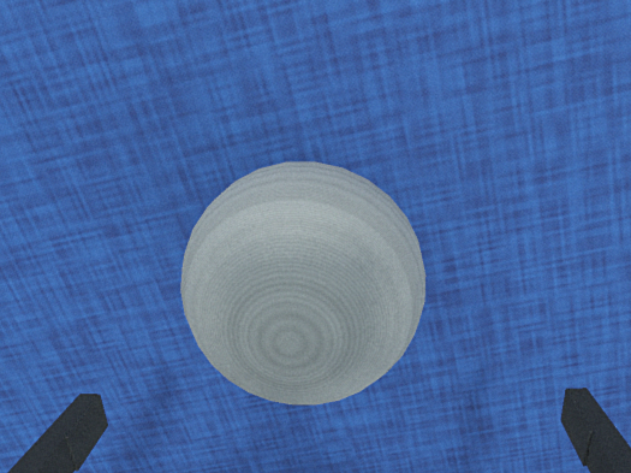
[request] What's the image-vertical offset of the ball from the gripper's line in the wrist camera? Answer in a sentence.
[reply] From the hand camera's perspective, the ball is offset from the gripper centerline by 3 cm up.
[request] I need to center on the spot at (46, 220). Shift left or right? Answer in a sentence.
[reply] To bring the tool in line with the spot at (46, 220), nudge it left.
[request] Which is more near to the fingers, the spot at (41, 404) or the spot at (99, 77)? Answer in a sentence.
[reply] Checking the spot at (41, 404) against the spot at (99, 77), the one nearer my gripper is the spot at (99, 77).
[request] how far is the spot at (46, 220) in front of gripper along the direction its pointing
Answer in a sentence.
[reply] Only counting the approach direction, the spot at (46, 220) is forward of the fingertip plane by 7 cm.
